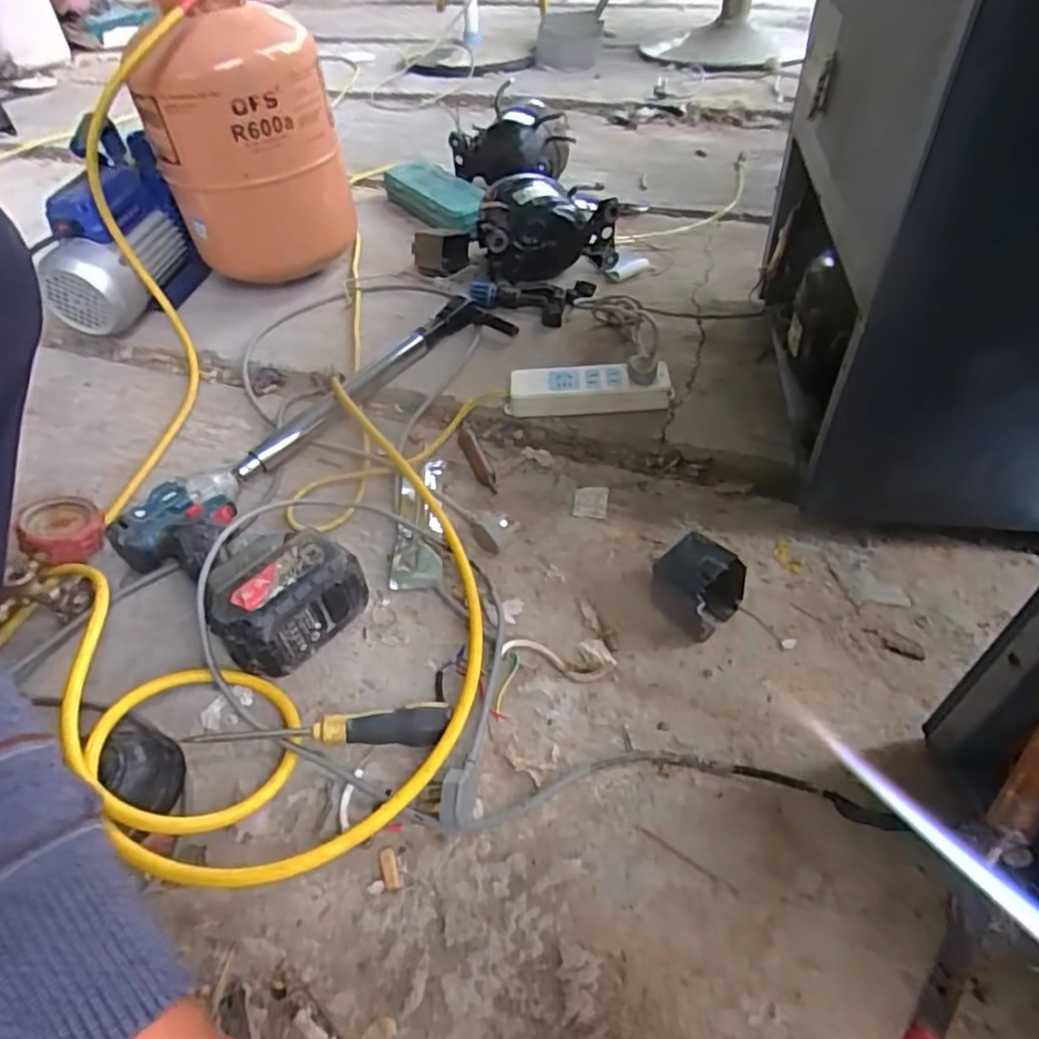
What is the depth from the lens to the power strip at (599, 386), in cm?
76.9
